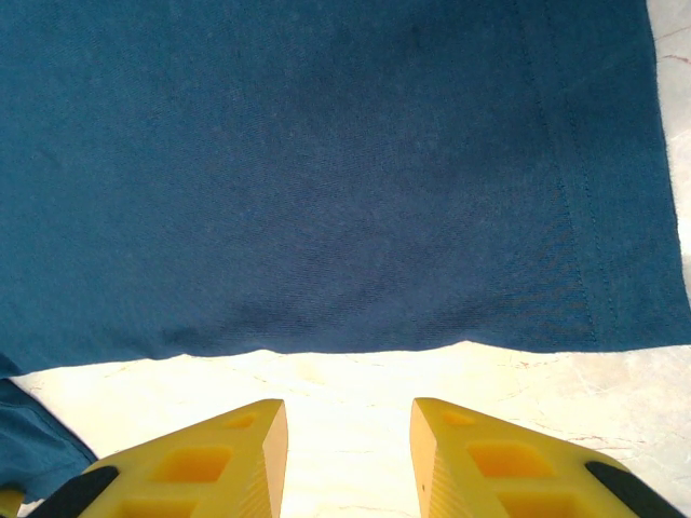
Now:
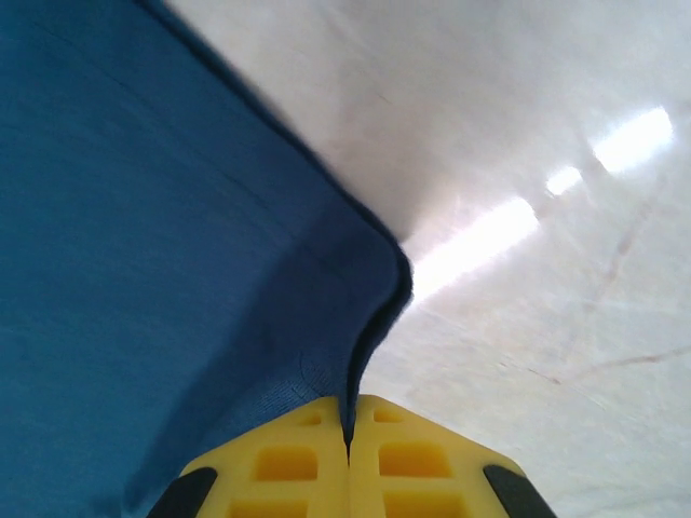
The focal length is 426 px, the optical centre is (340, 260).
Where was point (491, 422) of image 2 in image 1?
[637, 406]
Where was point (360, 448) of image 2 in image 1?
on the gripper
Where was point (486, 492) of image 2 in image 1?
on the gripper
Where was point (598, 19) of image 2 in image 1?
out of view
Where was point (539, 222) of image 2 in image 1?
out of view
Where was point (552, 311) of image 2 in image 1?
out of view
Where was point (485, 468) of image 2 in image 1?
on the gripper
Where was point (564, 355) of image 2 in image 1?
out of view
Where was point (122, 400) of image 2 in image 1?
[253, 255]
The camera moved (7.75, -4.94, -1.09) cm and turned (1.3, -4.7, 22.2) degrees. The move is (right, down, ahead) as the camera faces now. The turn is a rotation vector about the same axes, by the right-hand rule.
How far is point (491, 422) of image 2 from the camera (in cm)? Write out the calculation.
Match in image 1: (637, 406)
Lens distortion: small
With the camera's turn undone = (637, 406) rotated by (-1.3, 4.7, -22.2) degrees = (732, 287)
Parallax in x = 732 - 491 = 241 px
Pixels from centre = 732 - 340 = 392 px
Depth = (focal length · move right - pixels from centre · move ahead) / parallax = (426 · 7.75 - 392 · (-1.09)) / 241 = (3301.5 - (-427.28)) / 241 = 3728.78 / 241 = 15.5 cm
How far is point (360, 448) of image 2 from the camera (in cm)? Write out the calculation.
Match in image 1: it moves with the camera, so can't triangulate
Depth by eye ≈ 6.8 cm
